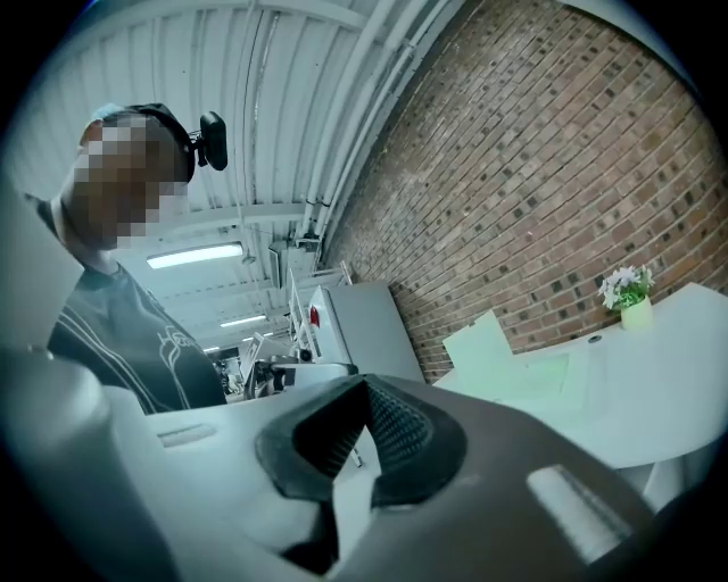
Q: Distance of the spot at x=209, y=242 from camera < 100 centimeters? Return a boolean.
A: False
